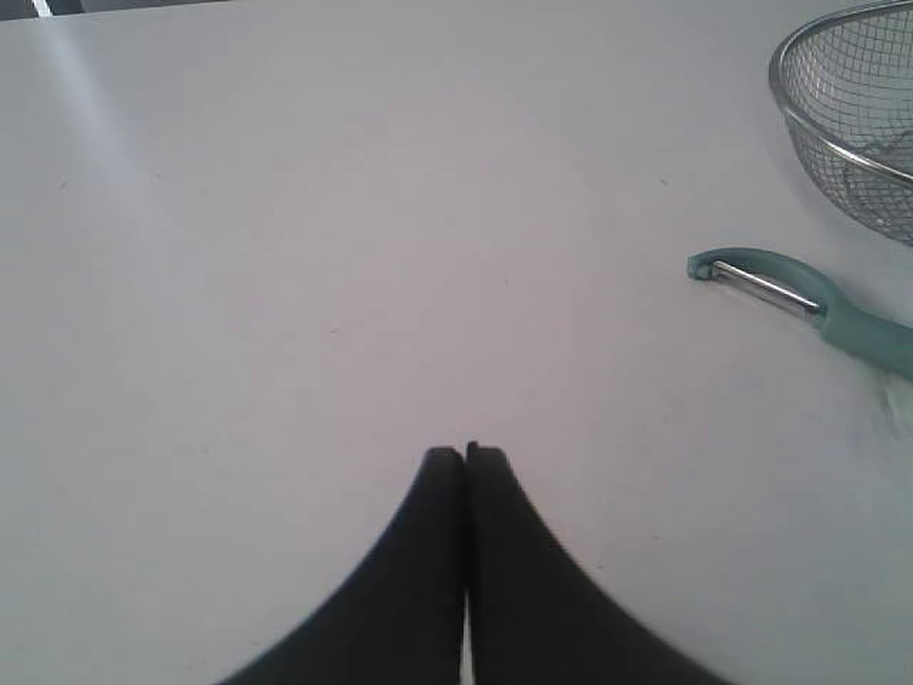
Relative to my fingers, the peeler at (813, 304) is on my right.
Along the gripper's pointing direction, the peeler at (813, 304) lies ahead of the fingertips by 7.7 inches.
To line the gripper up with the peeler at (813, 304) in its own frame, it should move 6.3 inches right and 1.4 inches down.
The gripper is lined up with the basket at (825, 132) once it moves 6.4 inches right and 1.4 inches up.
